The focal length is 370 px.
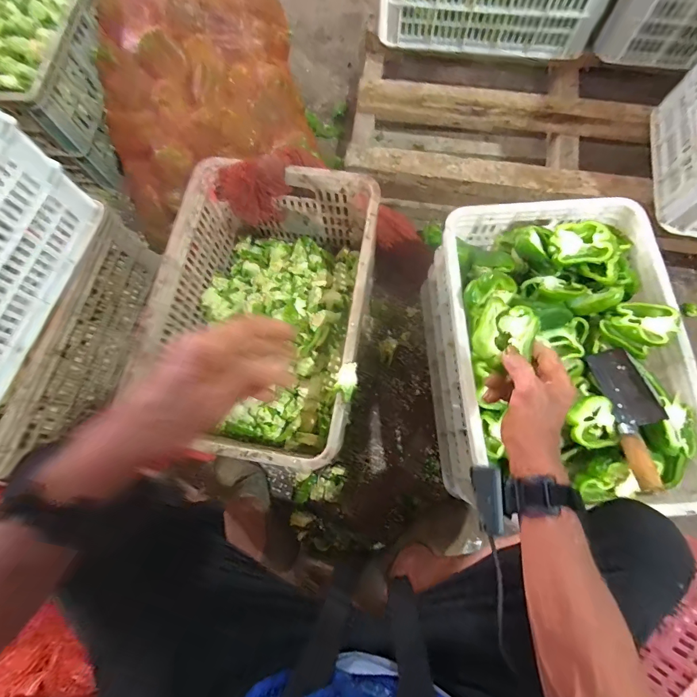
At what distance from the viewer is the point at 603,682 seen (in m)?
0.28

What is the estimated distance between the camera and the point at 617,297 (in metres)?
0.60

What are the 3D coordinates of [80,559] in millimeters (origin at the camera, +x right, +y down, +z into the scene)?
(-213, 167, 290)

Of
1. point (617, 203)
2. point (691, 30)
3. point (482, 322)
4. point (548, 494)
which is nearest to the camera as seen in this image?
point (548, 494)

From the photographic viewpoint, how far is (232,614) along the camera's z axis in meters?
0.35

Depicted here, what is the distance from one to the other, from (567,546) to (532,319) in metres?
0.24

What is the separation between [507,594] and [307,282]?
0.61 m

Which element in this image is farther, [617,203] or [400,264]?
[400,264]

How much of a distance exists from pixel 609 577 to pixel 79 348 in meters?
0.88

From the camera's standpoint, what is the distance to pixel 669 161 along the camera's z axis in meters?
0.77

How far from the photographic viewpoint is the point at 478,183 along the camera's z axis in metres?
0.80

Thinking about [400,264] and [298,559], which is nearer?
[298,559]

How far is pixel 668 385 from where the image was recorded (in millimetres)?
563

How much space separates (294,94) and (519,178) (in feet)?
1.89

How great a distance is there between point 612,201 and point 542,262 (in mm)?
194

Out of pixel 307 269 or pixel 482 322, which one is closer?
pixel 482 322

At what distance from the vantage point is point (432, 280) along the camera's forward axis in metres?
0.76

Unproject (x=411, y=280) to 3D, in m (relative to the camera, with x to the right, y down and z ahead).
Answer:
(0.150, -0.161, 0.875)

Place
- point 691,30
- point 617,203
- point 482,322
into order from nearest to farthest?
point 482,322 < point 617,203 < point 691,30

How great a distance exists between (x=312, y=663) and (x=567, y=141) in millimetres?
1095

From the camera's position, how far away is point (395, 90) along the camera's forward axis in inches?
34.87

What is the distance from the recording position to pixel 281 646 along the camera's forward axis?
0.35 meters

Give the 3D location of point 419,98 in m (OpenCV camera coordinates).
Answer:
(0.174, -0.613, 0.899)
